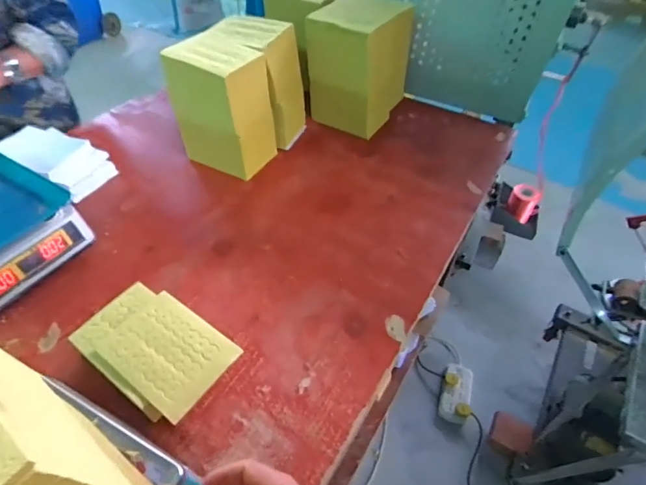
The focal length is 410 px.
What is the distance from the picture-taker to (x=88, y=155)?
799 mm

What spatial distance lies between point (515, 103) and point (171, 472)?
105.1 cm

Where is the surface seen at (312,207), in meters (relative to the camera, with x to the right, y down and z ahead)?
(-0.021, -0.069, 0.801)

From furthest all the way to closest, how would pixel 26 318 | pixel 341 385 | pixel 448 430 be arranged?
pixel 448 430, pixel 26 318, pixel 341 385

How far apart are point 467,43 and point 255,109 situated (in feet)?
1.925

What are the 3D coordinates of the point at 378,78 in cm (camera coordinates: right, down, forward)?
(12.2, -35.8, 90.2)

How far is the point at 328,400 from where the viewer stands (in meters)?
0.561

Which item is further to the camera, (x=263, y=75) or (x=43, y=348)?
(x=263, y=75)

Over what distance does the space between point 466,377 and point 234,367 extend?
1176mm

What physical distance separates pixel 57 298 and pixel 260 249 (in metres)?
0.332

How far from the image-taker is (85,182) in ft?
2.642

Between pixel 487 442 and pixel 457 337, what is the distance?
0.596m

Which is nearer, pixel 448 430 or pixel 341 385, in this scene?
pixel 341 385

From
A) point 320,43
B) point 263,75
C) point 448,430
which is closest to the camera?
point 263,75

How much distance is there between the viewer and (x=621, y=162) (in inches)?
26.35

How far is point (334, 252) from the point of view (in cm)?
72.9

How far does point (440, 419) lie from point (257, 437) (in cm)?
110.6

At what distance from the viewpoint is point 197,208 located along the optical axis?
2.624 feet

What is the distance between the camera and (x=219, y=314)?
64.6 cm

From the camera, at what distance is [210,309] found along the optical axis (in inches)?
25.63

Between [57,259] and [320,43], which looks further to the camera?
[320,43]

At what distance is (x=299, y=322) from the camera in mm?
643

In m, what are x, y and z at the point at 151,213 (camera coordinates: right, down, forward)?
(-0.326, -0.055, 0.784)
